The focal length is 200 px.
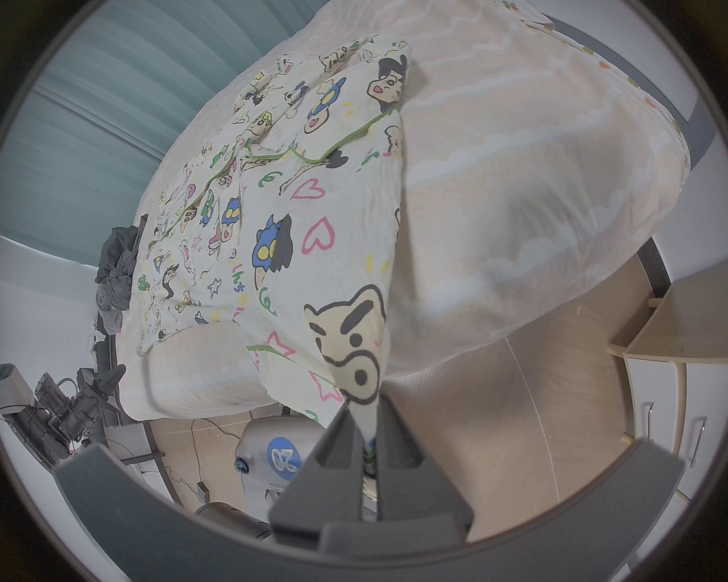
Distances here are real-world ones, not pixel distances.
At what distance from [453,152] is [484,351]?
1.573 ft

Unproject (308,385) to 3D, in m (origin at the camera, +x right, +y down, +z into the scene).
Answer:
(-0.030, 0.052, 0.101)

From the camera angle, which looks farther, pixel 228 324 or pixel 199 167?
pixel 199 167

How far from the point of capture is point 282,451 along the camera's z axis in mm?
310

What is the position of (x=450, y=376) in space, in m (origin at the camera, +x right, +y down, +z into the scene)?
(0.223, 0.217, 0.455)

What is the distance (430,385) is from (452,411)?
0.09 metres

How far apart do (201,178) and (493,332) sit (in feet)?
1.54

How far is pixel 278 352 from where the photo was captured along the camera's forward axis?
0.11 meters

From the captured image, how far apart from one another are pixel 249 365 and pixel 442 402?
482 mm

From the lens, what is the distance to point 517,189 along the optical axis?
9.3cm

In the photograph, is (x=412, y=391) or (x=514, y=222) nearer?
(x=514, y=222)

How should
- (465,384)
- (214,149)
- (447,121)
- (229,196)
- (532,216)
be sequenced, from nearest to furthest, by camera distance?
(532,216), (447,121), (229,196), (214,149), (465,384)

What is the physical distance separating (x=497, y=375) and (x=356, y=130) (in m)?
0.56

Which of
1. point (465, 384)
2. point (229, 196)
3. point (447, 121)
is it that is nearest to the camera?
point (447, 121)

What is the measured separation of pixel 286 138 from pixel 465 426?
2.196ft

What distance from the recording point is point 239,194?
0.17 meters

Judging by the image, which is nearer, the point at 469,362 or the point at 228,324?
the point at 228,324

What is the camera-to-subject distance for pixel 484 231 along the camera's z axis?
9.9 cm

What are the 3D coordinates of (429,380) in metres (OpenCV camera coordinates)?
(0.172, 0.231, 0.471)

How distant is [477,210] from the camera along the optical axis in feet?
0.33

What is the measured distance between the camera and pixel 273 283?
0.11 meters

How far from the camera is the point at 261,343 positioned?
11.9cm

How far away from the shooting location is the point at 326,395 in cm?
9.6
